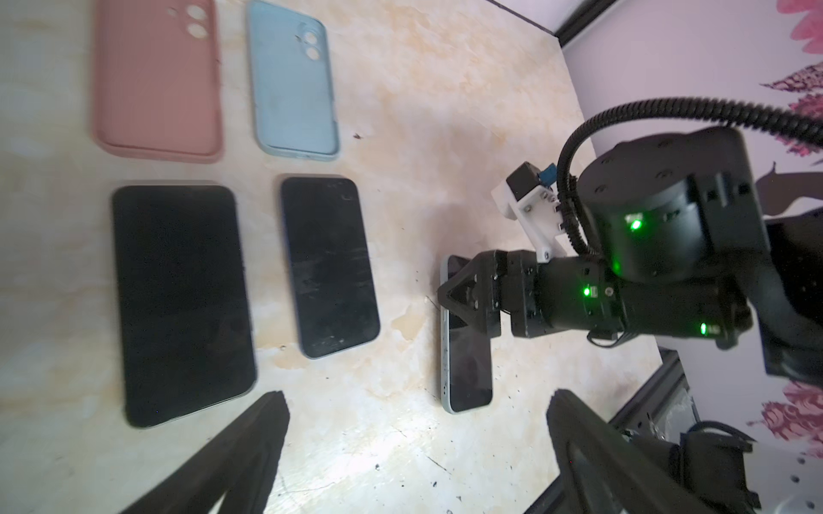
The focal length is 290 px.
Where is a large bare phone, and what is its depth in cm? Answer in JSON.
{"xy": [178, 302], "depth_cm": 19.4}
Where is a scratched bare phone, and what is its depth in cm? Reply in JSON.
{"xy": [328, 267], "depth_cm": 25.3}
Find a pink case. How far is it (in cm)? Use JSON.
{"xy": [155, 81], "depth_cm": 22.1}
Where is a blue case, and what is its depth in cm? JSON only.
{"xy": [292, 85], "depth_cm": 28.3}
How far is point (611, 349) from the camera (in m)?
0.480
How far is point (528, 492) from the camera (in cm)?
32.2
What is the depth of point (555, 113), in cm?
57.4
